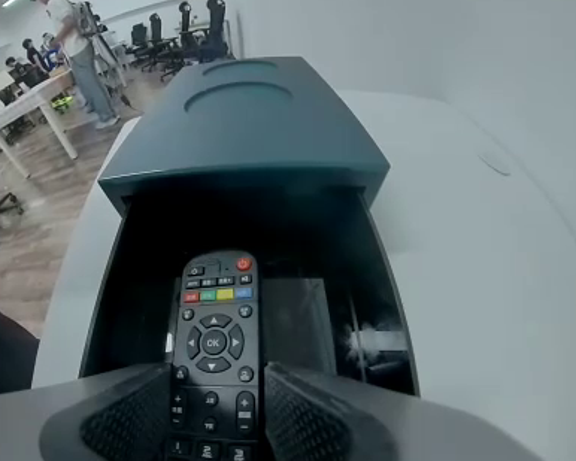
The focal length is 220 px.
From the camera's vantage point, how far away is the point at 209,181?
0.105 meters

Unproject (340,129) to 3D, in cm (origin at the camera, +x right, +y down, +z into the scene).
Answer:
(3.3, -5.9, 13.3)

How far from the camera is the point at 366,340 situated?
0.111 meters

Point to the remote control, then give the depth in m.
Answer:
(212, 394), 0.083 m

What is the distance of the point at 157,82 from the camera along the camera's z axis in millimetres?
2833

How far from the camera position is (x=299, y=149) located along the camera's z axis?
11.4 centimetres

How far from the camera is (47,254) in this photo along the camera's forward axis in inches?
34.81

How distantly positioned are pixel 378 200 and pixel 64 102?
4710mm

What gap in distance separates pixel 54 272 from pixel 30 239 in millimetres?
528

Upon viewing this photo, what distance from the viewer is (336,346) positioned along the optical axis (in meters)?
0.147

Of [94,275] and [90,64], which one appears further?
[90,64]

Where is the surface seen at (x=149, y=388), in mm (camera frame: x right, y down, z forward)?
(-50, 63, 64)

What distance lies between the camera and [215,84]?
0.183 m

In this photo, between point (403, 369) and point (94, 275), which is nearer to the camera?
point (403, 369)

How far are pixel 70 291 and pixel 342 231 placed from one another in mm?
197

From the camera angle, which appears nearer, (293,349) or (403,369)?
(403,369)

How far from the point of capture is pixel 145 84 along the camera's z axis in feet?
9.349

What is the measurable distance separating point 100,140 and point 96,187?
8.035 feet
